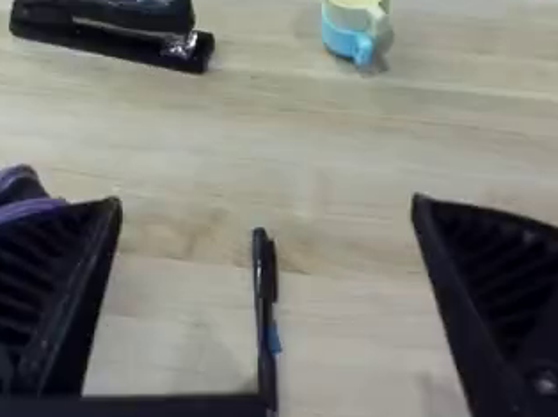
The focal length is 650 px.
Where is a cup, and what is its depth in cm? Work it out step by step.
Location: (358, 11)
Endpoints: (320, 12), (387, 15)
Apparent size = sqrt((387 - 320)^2 + (15 - 12)^2) = 67 px
Actual size: about 5.7 cm
Distance = focal length * actual size / apparent size = 650 * 5.7 / 67 = 55.3 cm
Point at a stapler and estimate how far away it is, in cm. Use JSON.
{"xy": [112, 27], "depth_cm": 55.8}
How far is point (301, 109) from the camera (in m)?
0.544
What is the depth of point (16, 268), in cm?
14.6
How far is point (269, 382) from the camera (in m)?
0.415
